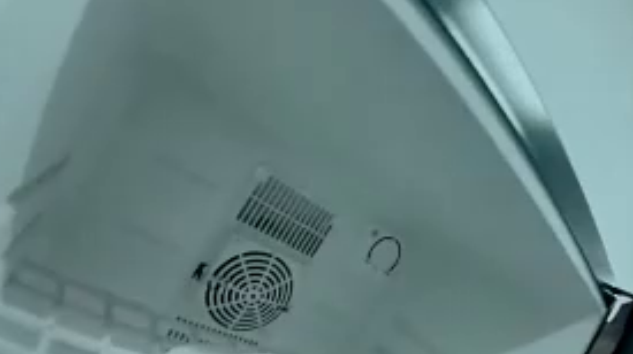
* **the round fan vent at x=242, y=295 camera distance:** 28.8 centimetres
* **width of the round fan vent at x=242, y=295:** 8.0 centimetres
